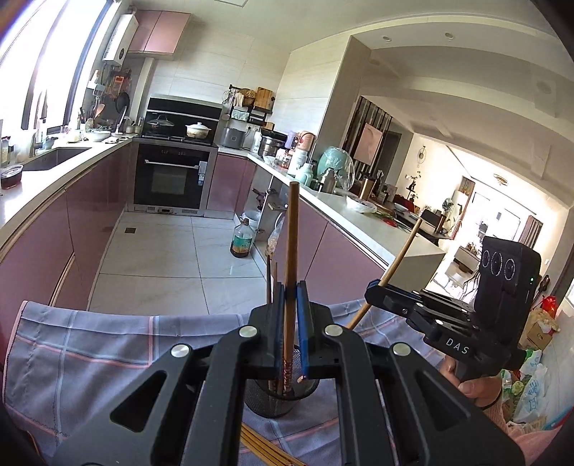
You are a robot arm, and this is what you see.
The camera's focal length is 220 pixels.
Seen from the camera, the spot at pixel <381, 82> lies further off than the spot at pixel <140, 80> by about 0.69 m.
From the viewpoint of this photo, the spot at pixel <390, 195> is 2.70 m away.
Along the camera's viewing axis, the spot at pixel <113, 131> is 1.36 m out.
